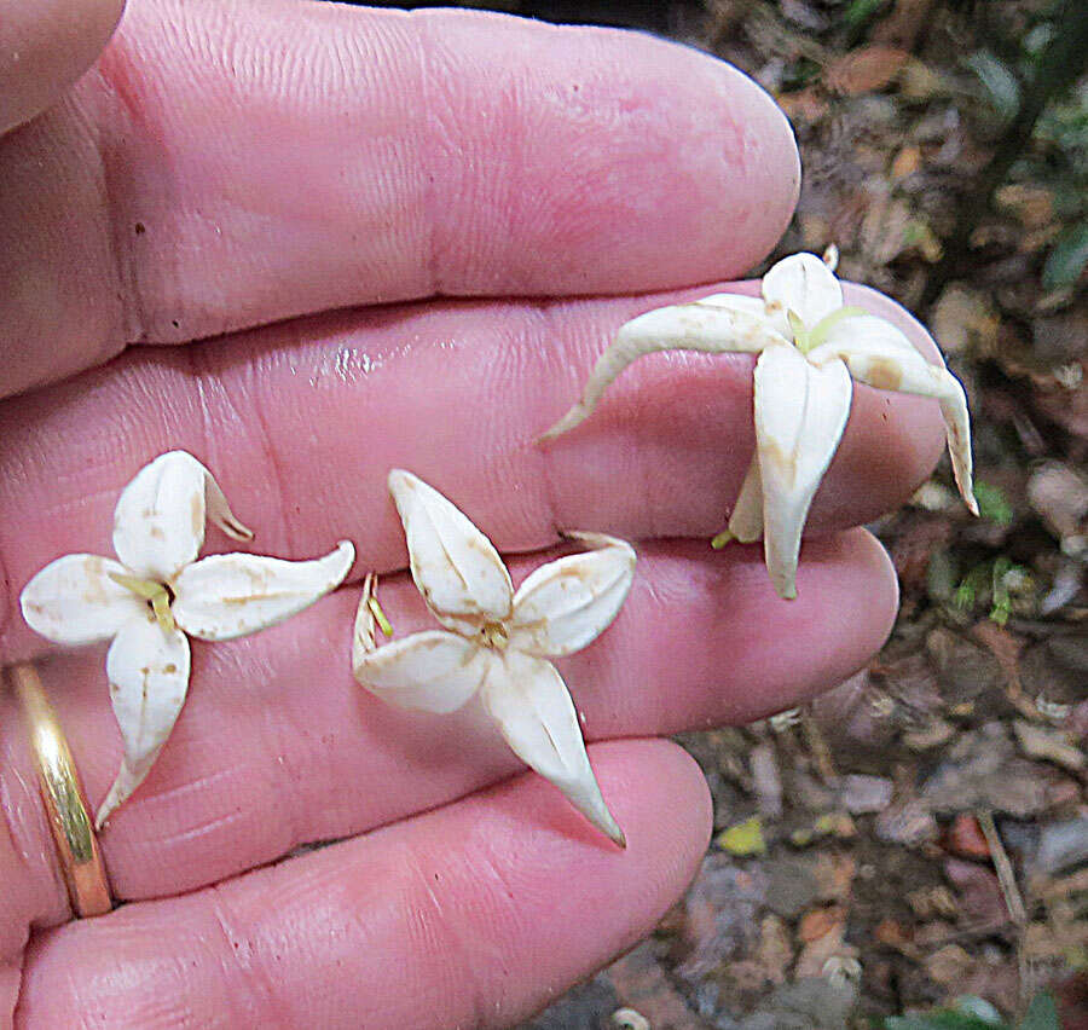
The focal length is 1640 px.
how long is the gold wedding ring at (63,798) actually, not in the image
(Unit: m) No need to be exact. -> 0.02 m.
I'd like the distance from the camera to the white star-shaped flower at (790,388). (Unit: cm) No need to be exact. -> 12 cm.
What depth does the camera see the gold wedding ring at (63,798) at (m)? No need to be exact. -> 0.13 m.
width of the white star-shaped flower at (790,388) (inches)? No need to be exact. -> 1 in.
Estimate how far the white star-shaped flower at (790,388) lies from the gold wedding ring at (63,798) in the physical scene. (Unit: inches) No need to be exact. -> 3 in.
